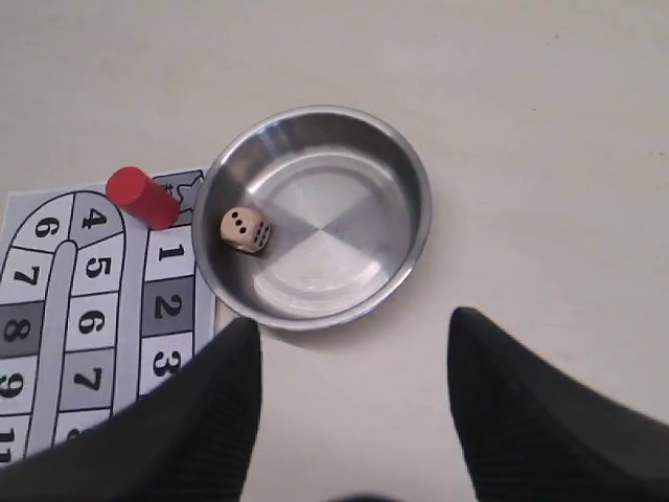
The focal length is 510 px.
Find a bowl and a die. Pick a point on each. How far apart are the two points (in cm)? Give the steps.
Bowl: at (338, 183), depth ≈ 42.5 cm
Die: at (245, 227), depth ≈ 39.4 cm
Difference in the image plane ≈ 8.0 cm
Depth difference = 42.5 − 39.4 = 3.1 cm
Straight-line distance = √(difference in the image plane² + depth difference²) = √(8.0² + 3.1²) = 8.6 cm
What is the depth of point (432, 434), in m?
0.340
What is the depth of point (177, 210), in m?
0.444
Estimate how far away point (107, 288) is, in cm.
43.3
